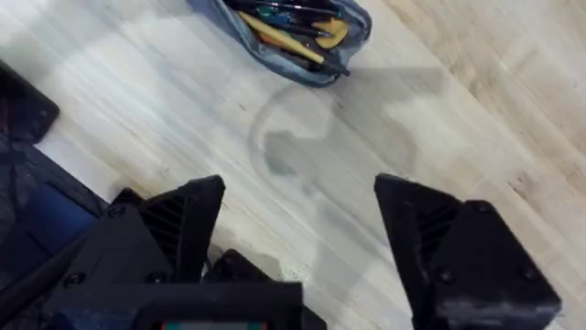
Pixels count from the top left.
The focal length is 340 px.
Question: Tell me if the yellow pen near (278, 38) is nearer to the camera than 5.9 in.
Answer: No

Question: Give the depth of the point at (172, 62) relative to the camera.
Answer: Close to 16.9 in.

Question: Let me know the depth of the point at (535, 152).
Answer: 17.4 in from the camera.

